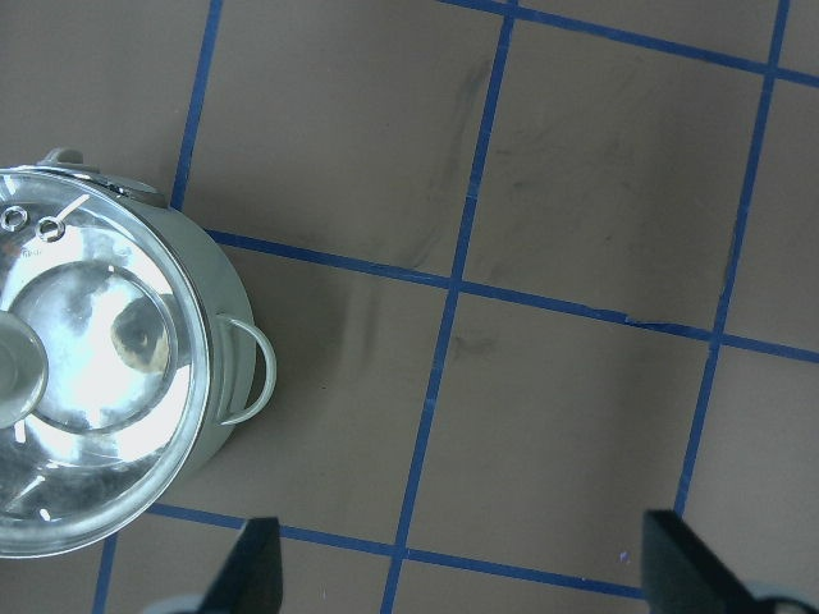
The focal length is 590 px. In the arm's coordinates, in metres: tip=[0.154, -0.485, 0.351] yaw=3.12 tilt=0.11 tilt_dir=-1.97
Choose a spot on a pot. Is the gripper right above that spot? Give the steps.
Pot: pixel (129, 335)
Spot straight below the gripper: (411, 379)
Offset right in the image ≈ -0.215 m
Offset up in the image ≈ 0.042 m
Image right, in the arm's axes = (cos(yaw), sin(yaw)) = (cos(3.12), sin(3.12)) = (-1.000, 0.022)
Image up, in the arm's axes = (-sin(yaw), cos(yaw)) = (-0.022, -1.000)
Move = offset right × image right + offset up × image up = -0.215 × (-1.000, 0.022) + 0.042 × (-0.022, -1.000) = (0.214, -0.047) m
Goal = tip + move = (0.154, -0.485) + (0.214, -0.047) = (0.368, -0.532) m
Length of the move = √(0.214² + (-0.047)²) = 0.219 m
Lined up (within 0.02 m)? 0.219 ≥ 0.02, so no
